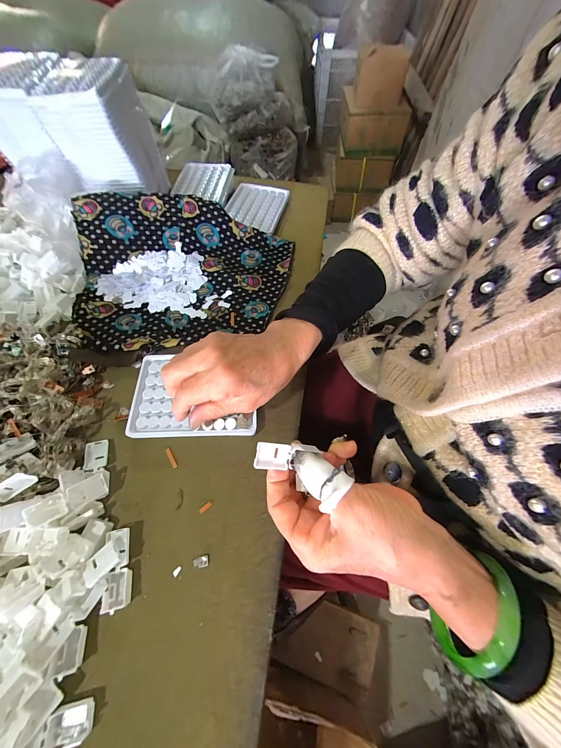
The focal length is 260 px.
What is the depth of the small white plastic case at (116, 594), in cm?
21.2
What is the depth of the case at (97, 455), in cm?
26.4
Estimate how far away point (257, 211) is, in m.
0.460
